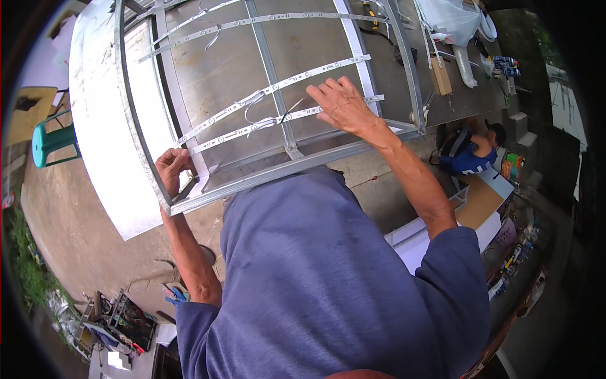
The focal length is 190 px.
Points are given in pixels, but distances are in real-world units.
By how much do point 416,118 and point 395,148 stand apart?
0.459 ft

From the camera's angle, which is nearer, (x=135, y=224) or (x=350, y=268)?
(x=350, y=268)

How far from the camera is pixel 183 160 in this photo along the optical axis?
0.373 metres

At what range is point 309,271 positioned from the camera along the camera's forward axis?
0.696ft

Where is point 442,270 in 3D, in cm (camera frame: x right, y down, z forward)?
(18.8, 9.7, 18.7)

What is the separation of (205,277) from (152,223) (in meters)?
0.360

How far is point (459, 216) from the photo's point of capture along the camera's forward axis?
1.733 m

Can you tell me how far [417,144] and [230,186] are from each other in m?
1.660

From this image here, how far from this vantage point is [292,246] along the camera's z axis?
25.3 cm

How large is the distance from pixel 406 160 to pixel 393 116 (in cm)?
29.4

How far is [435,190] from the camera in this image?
0.298 metres

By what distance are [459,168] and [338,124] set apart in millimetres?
1604

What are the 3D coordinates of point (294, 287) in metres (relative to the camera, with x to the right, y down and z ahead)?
(-0.004, 0.105, 0.205)

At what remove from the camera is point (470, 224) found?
1.745 m

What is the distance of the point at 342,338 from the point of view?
0.140 m

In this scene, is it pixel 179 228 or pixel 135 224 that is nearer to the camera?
pixel 179 228

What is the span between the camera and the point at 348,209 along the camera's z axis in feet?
1.039

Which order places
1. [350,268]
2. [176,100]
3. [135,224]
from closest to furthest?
[350,268], [176,100], [135,224]

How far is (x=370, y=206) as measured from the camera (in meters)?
1.644

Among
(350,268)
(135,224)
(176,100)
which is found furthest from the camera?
(135,224)

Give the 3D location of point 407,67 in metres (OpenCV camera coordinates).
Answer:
(0.239, -0.279, 0.305)

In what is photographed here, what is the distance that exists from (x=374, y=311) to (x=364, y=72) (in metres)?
0.481
